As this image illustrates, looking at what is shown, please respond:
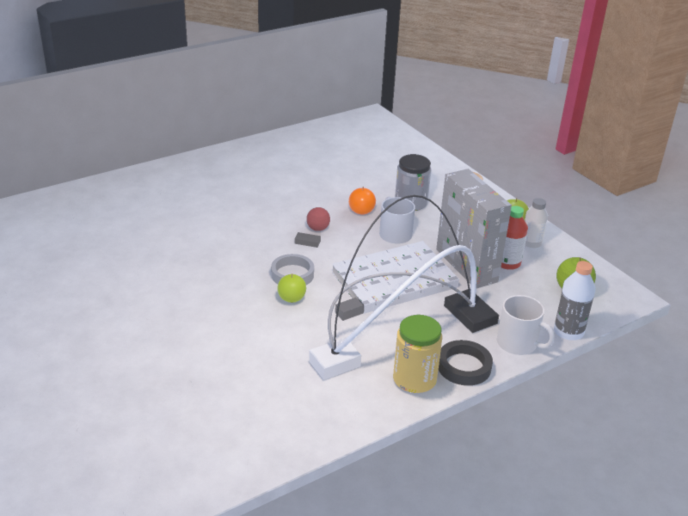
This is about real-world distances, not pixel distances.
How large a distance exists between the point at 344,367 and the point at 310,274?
29.7cm

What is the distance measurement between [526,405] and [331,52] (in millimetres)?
1179

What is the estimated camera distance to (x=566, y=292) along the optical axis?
1.78 metres

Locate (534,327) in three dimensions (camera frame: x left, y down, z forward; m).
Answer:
(-0.374, 0.136, 1.747)

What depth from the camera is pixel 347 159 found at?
7.891 feet

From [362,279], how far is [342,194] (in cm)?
56.5

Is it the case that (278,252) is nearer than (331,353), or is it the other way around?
(331,353)

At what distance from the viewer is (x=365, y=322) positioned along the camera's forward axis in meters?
1.68

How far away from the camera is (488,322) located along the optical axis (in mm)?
1839

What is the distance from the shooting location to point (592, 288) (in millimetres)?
1768

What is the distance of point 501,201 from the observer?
73.57 inches

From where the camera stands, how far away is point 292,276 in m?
1.87

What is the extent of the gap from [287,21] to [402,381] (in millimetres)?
1681

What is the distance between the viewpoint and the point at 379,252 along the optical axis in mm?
2015

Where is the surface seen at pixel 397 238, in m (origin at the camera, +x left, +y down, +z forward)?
(-0.125, -0.045, 2.079)

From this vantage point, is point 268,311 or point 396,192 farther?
point 396,192

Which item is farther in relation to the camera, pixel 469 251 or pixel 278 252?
pixel 278 252
